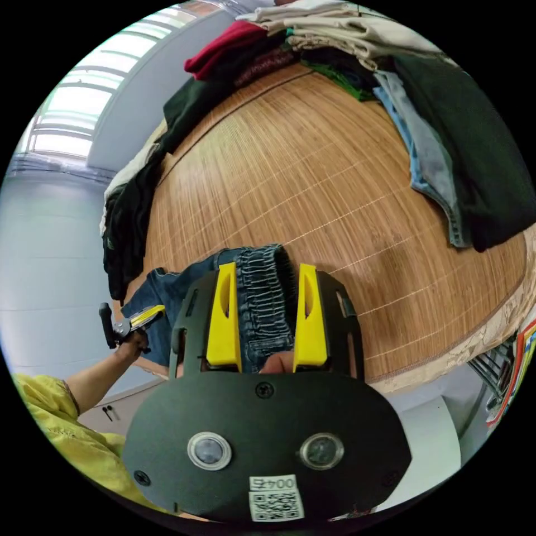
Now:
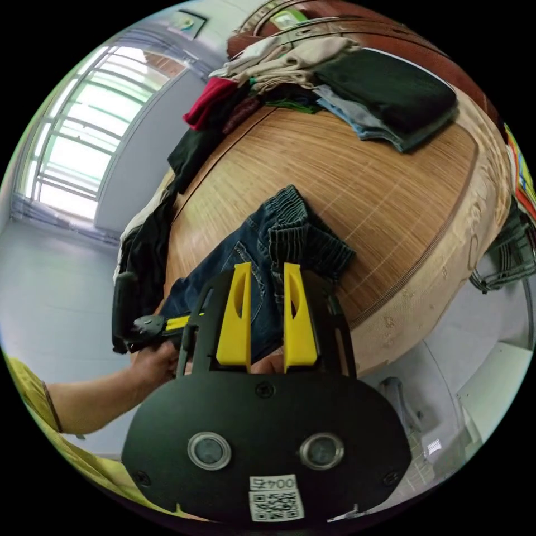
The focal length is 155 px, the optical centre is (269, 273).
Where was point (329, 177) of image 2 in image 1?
[343, 231]
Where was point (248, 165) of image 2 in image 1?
[246, 148]
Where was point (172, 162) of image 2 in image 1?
[167, 112]
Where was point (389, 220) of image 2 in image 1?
[377, 333]
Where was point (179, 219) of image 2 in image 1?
[164, 185]
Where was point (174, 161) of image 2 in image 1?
[170, 110]
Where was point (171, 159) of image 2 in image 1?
[166, 108]
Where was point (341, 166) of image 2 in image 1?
[366, 221]
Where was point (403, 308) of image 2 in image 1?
hidden
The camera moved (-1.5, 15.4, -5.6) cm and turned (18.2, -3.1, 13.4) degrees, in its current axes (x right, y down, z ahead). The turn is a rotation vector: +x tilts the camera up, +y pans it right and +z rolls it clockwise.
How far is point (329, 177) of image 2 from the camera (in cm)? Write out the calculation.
Same point in image 1: (343, 231)
Lens distortion: too large to triangulate
Depth ~ 23.3 cm
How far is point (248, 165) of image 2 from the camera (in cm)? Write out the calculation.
Same point in image 1: (246, 148)
Lens distortion: too large to triangulate
Depth ~ 36.2 cm
